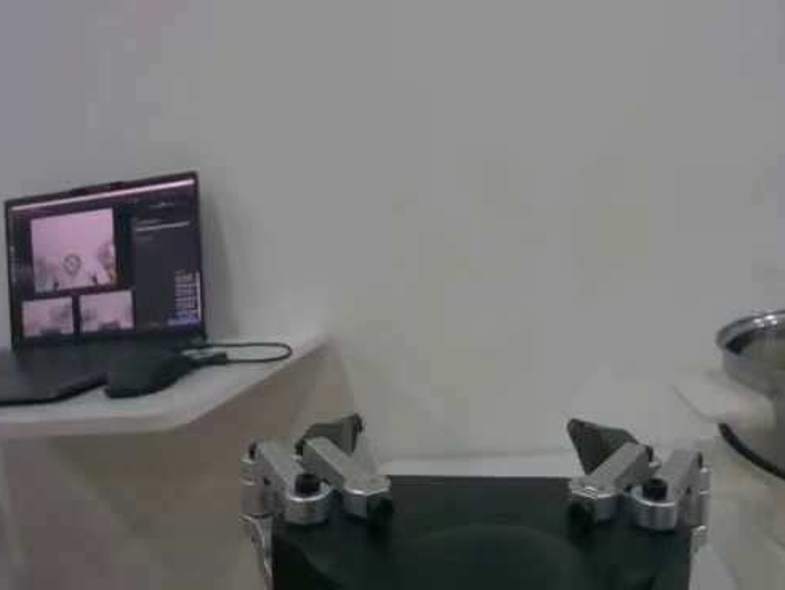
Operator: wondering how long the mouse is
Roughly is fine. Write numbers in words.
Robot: four inches
